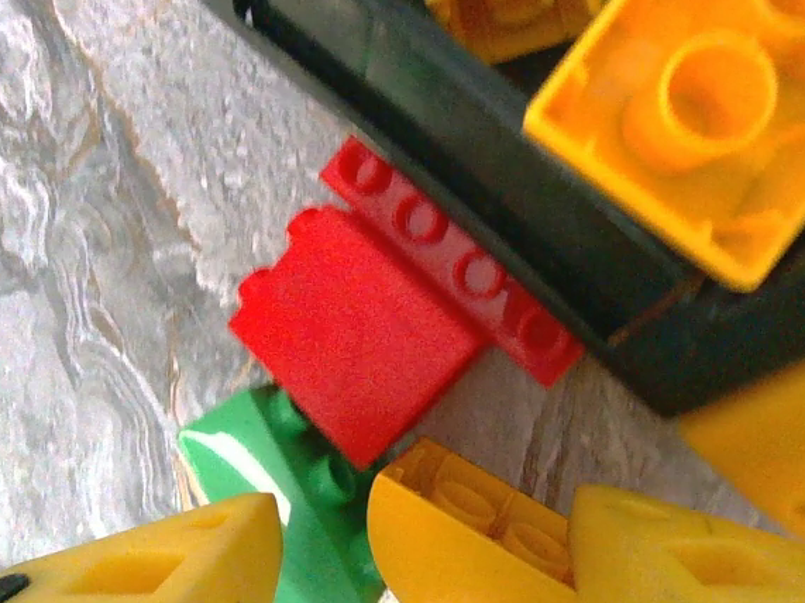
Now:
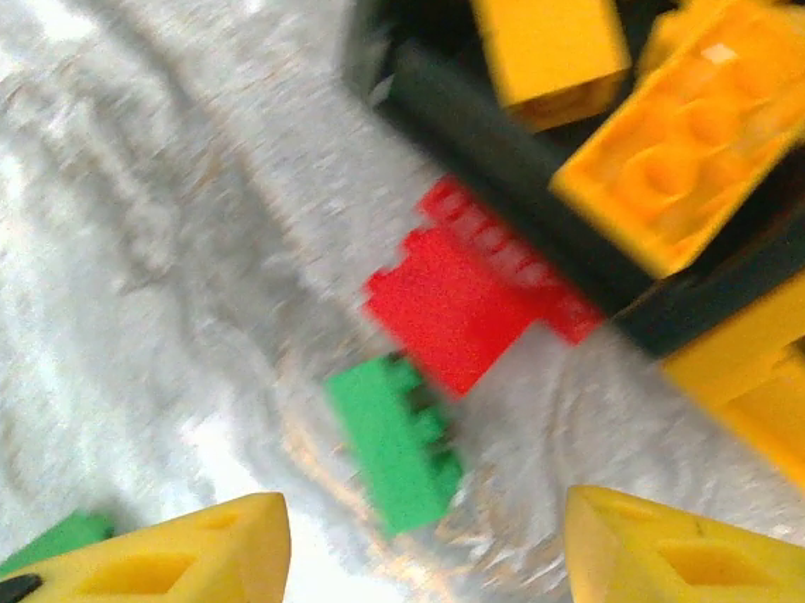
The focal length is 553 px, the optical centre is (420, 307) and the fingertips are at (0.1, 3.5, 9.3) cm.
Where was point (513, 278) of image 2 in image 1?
[452, 281]
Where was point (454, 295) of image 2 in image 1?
[363, 306]
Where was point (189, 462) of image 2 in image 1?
[68, 513]
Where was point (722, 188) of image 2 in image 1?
out of view
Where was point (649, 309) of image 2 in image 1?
[663, 332]
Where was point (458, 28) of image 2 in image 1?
out of view
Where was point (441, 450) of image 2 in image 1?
[352, 519]
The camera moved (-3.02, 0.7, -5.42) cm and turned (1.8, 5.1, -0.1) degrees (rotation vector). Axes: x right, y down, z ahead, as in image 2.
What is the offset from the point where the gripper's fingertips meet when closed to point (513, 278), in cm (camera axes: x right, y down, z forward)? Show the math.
Same point in image 1: (452, 281)
Lens distortion: small
Corrected for the turn = (452, 281) rotated by (-1.8, -5.1, 0.1) degrees = (403, 298)
Parallax in x = 403 - 513 = -110 px
Pixels from centre = 403 - 420 = -17 px
Depth = (focal length × move right - pixels from centre × move ahead) / parallax = (553 × (-3.02) - (-17) × (-5.42)) / (-110) = (-1670.06 - 92.14) / (-110) = -1762.2 / (-110) = 16.0 cm
Right of the camera = (x - centre x) × depth / focal length = (513 - 420) × 16.0 / 553 = 2.7 cm
Down from the camera = (y - centre y) × depth / focal length = (278 - 307) × 16.0 / 553 = -0.8 cm
From the fingertips = (right, down, depth) - fingertips = (2.7, -0.8, 16.0) - (0.1, 3.5, 9.3) = (2.6, -4.3, 6.7) cm
Between the fingers? no
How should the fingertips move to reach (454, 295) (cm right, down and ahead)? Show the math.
Same point in image 1: (363, 306)
Lens distortion: small
Corrected for the turn = (363, 306) rotated by (-1.8, -5.1, 0.1) degrees = (313, 323)
Parallax in x = 313 - 454 = -141 px
Pixels from centre = 313 - 420 = -107 px
Depth = (focal length × move right - pixels from centre × move ahead) / parallax = (553 × (-3.02) - (-107) × (-5.42)) / (-141) = (-1670.06 - 579.94) / (-141) = -2250 / (-141) = 16.0 cm
Right of the camera = (x - centre x) × depth / focal length = (454 - 420) × 16.0 / 553 = 1.0 cm
Down from the camera = (y - centre y) × depth / focal length = (295 - 307) × 16.0 / 553 = -0.3 cm
From the fingertips = (right, down, depth) - fingertips = (1.0, -0.3, 16.0) - (0.1, 3.5, 9.3) = (0.9, -3.8, 6.7) cm
Between the fingers? no
